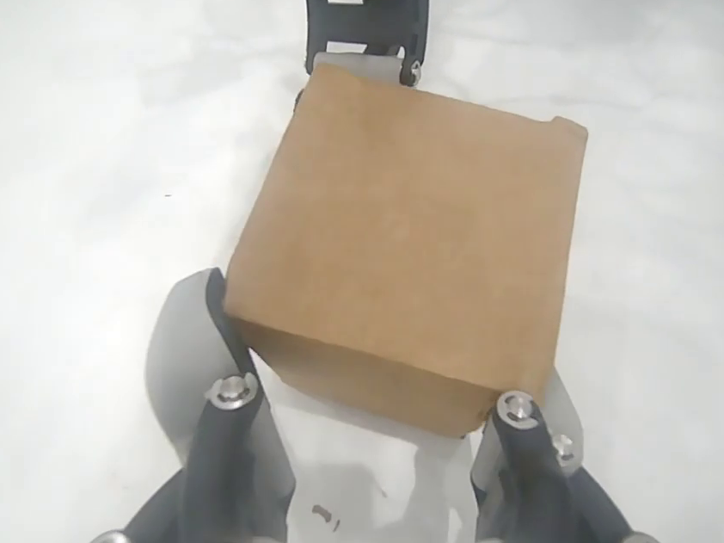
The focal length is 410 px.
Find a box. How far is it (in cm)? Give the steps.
Position in the image: (397, 274)
Opposite edges: (250, 218), (563, 290)
Size in pixels = sqrt((563 - 250)^2 + (290 - 218)^2) = 321 px
Physical size: about 7.9 cm
Depth = focal length * physical size / size in pixels = 410 * 7.9 / 321 = 10.1 cm
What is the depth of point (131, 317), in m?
0.180
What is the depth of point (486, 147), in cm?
10.8
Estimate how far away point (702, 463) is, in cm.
16.2
